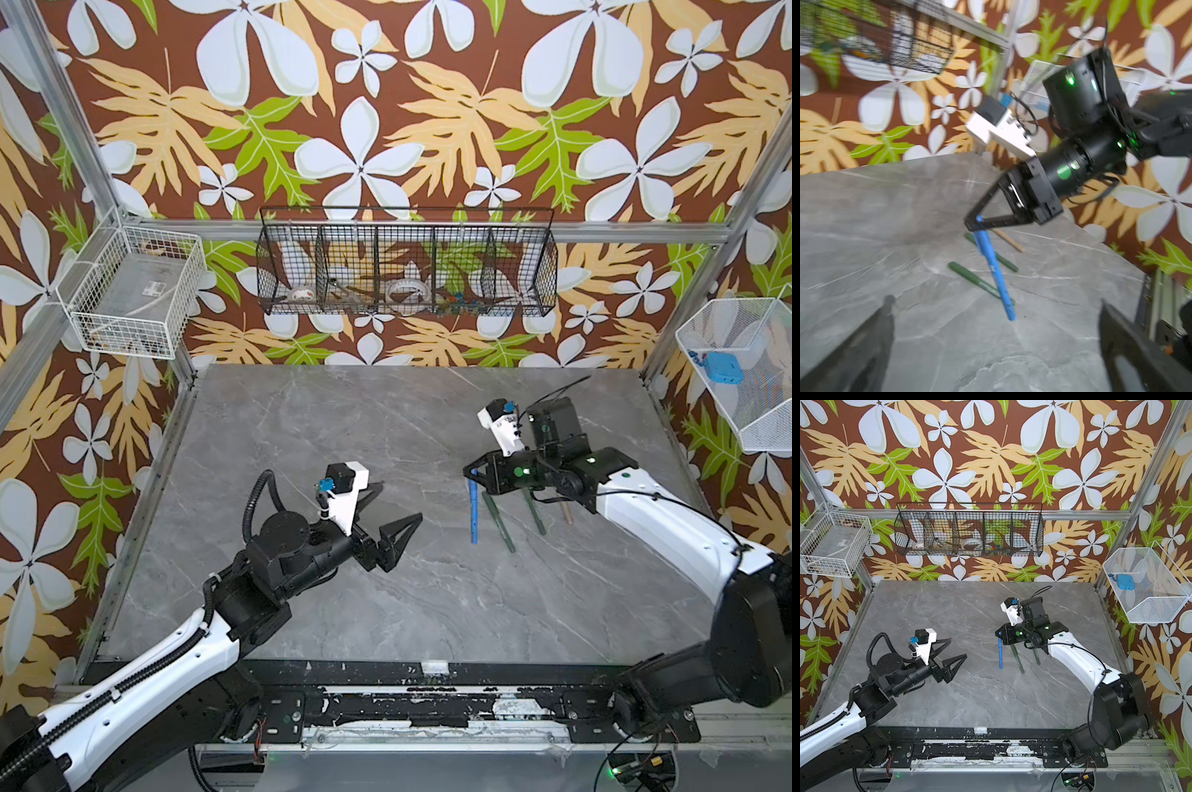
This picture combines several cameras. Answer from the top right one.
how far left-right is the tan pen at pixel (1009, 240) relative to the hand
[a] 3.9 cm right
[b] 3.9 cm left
a

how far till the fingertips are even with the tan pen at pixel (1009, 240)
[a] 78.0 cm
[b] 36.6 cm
b

